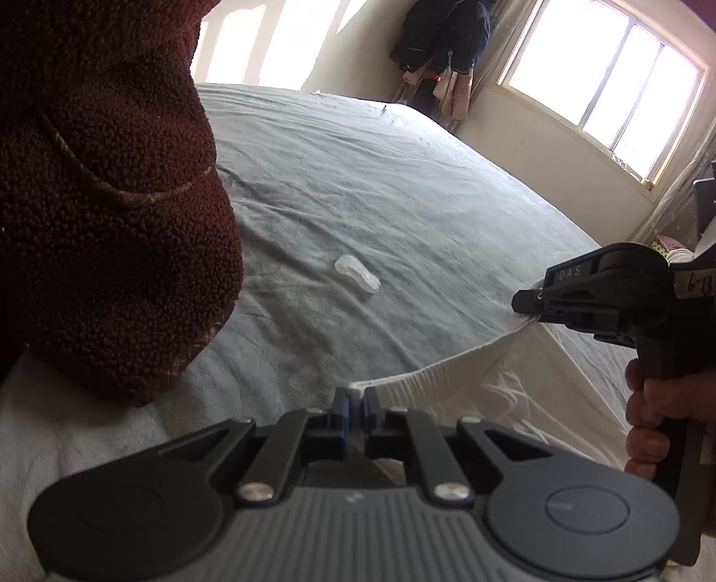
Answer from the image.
Weighing the spot at (298, 335) against the spot at (496, 94) for camera distance, the nearer is the spot at (298, 335).
Weighing the spot at (500, 468) against the spot at (218, 138) for camera distance, the nearer is the spot at (500, 468).
Weighing the spot at (244, 163) against the spot at (67, 331) for camera distance, the nearer is the spot at (67, 331).
A straight line from the spot at (244, 163) to the spot at (250, 52) would be 1376 mm long.
In this image, the depth of the spot at (250, 52) is roughly 1189 mm.
Measured point to point, the spot at (500, 468) and the spot at (218, 138) are 535 mm apart.
